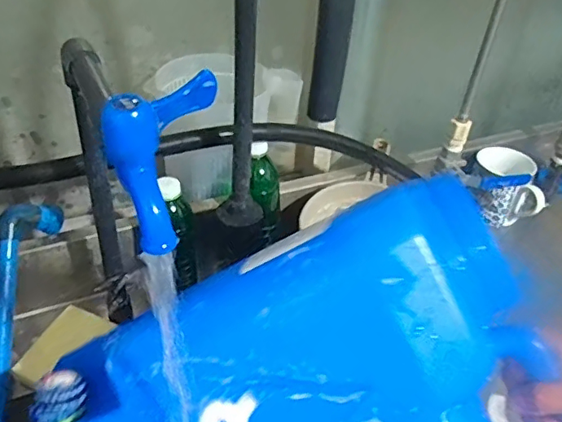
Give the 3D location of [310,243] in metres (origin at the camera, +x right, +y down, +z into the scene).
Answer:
(0.021, 0.023, 0.379)

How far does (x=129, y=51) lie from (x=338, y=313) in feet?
1.551

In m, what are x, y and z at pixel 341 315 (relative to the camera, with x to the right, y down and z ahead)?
(0.041, 0.070, 0.360)

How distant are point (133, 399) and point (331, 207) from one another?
41.1cm

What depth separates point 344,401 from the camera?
0.365 m

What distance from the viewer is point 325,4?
0.988ft

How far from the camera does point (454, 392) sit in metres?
0.363

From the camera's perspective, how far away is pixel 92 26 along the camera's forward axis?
0.634 meters

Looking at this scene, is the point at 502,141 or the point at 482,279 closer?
the point at 482,279

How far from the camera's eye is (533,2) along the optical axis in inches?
34.02

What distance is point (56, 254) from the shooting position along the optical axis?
643 mm

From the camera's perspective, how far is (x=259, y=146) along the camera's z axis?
661 mm

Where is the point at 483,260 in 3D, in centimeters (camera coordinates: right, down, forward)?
(14.0, 3.4, 37.0)

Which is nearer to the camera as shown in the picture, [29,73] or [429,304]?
[429,304]

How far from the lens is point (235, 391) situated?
0.382 meters

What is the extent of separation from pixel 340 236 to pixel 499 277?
123mm

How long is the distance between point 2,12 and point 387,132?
0.583 meters

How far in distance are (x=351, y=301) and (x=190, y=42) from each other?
1.590 feet

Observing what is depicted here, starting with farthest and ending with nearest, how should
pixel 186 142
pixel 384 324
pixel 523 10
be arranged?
pixel 523 10
pixel 186 142
pixel 384 324

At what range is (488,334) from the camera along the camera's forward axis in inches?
16.60

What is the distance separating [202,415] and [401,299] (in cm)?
16.7

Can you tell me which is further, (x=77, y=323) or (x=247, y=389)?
(x=77, y=323)

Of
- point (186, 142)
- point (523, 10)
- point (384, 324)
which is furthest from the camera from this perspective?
point (523, 10)
